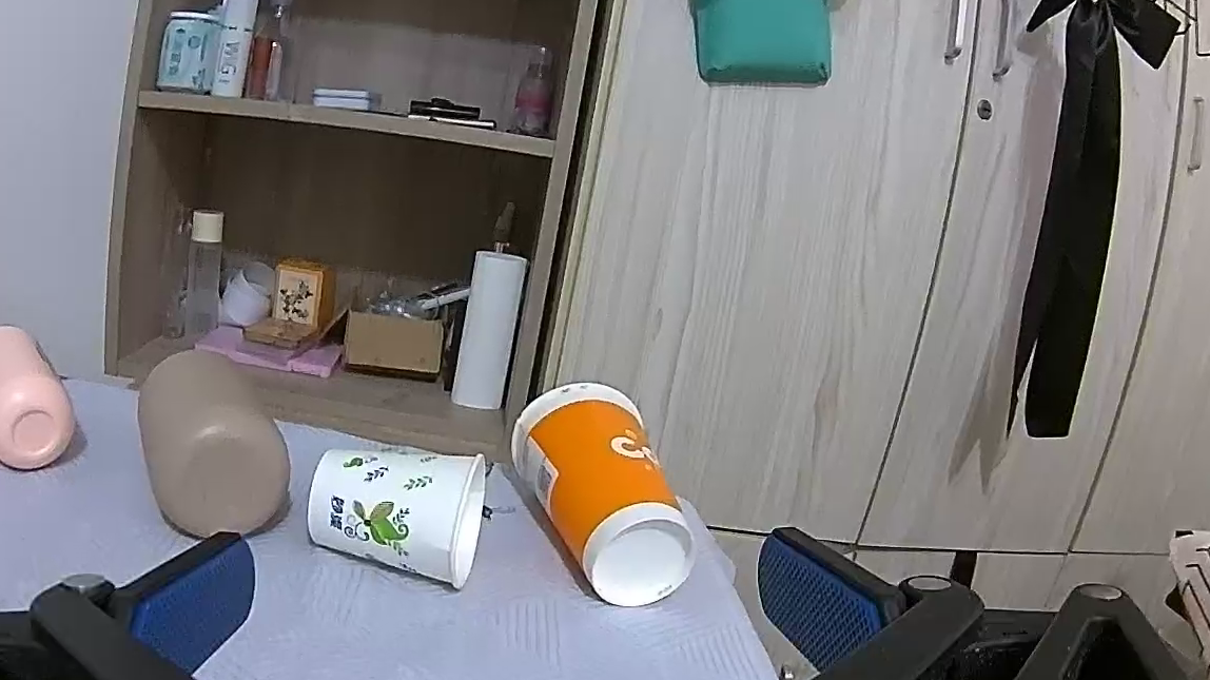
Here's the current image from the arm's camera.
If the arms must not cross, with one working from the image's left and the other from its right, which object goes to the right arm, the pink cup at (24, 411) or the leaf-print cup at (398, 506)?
the leaf-print cup

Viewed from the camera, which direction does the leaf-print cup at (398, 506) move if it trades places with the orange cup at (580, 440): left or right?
right

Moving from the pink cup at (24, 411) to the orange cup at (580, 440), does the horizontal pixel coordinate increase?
yes

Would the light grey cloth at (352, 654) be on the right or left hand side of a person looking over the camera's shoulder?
left

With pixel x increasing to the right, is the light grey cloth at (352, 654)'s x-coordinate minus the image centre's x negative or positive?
negative

